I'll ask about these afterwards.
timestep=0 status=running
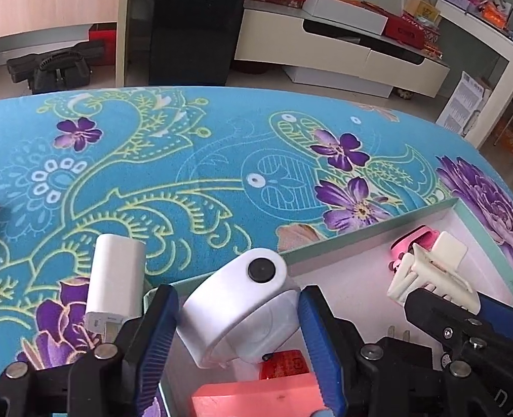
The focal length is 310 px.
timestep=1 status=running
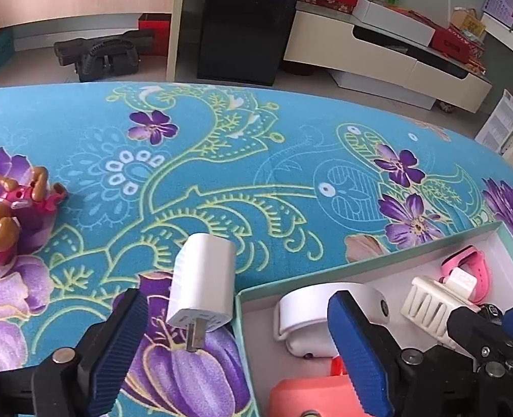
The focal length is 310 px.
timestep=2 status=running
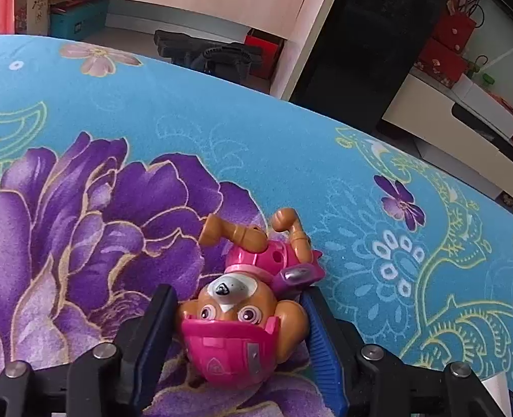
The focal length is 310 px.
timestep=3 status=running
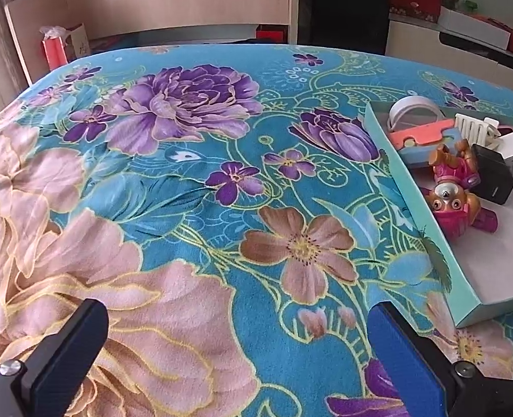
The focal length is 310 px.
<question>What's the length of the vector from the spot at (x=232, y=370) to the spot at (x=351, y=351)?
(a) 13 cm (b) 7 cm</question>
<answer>(b) 7 cm</answer>
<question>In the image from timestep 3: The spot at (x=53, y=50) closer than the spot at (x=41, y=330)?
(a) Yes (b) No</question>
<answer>(b) No</answer>
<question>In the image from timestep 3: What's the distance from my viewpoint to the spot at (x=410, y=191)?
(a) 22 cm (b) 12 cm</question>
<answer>(a) 22 cm</answer>
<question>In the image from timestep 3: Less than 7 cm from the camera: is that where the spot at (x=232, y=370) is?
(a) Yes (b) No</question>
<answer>(b) No</answer>
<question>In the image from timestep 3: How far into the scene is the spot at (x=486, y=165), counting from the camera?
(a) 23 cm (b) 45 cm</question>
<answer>(a) 23 cm</answer>
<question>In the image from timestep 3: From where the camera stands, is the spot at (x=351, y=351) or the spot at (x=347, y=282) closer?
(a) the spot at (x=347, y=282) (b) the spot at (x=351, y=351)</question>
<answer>(b) the spot at (x=351, y=351)</answer>
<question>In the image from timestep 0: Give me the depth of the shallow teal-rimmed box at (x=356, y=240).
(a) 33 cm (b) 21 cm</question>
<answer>(b) 21 cm</answer>
